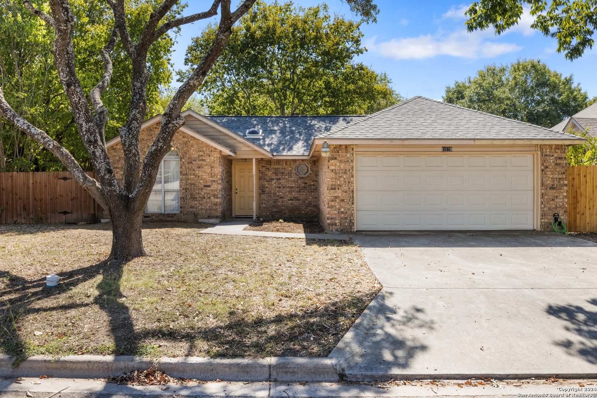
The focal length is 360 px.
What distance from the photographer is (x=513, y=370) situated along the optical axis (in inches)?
133

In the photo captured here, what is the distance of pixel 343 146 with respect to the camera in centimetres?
1062

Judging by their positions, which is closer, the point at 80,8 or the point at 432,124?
the point at 432,124

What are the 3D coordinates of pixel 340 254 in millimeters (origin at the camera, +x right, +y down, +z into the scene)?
(932, 1225, 7891)

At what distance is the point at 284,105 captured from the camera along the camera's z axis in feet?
93.8

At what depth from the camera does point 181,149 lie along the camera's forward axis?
45.3 feet

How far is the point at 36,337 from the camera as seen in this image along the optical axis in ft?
12.5

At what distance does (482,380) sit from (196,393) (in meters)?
2.57

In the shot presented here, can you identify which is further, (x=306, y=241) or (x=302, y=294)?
(x=306, y=241)

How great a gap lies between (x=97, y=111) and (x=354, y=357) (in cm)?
691

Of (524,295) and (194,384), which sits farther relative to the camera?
(524,295)

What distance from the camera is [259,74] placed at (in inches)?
1087

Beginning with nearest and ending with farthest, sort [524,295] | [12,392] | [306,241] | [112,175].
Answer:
[12,392]
[524,295]
[112,175]
[306,241]

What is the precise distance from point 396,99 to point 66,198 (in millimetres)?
41420

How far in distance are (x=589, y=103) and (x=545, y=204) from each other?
3357 cm

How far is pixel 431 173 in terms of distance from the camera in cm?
1084

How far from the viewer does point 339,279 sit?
6.03 metres

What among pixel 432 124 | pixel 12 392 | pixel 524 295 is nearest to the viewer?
pixel 12 392

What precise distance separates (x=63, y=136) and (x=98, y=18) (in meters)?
7.59

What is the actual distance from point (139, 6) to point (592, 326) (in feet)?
82.6

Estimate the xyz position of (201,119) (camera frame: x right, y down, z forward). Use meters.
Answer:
(-4.00, -3.28, 14.77)

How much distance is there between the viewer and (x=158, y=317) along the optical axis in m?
4.31

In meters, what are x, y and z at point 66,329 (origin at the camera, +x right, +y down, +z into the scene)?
(-2.59, 1.46, 3.99)
